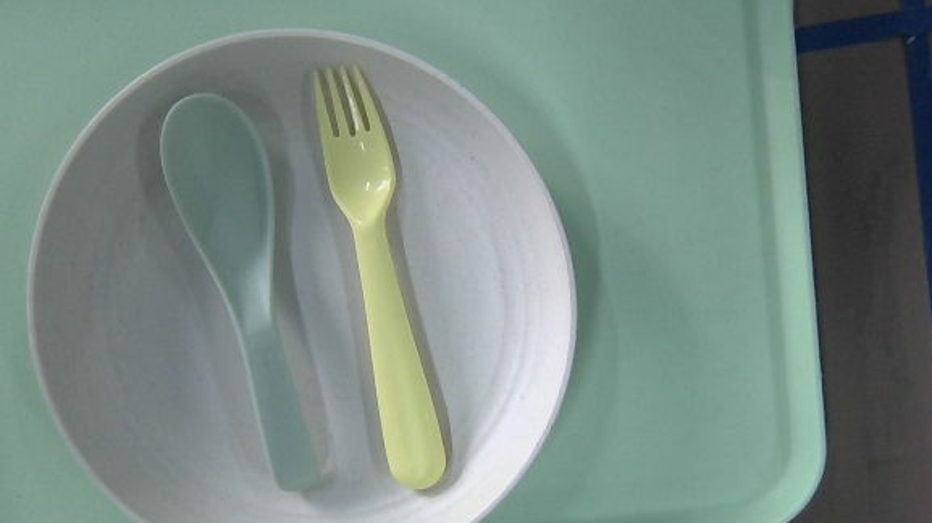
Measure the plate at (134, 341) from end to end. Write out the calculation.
True size ≈ 20.0 cm
Edges: (104, 108), (499, 501)
Size in pixels = √((499 − 104)² + (501 − 108)²) = 557 px
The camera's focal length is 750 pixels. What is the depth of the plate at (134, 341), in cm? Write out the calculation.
Depth = focal length × true size ÷ size in pixels = 750 × 20.0 ÷ 557 = 26.9 cm
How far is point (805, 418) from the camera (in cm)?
29.3
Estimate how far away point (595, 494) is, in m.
0.30
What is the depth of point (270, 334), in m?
0.29
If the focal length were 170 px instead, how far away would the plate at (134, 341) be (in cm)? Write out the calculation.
Depth = focal length × true size ÷ size in pixels = 170 × 20.0 ÷ 557 = 6.1 cm
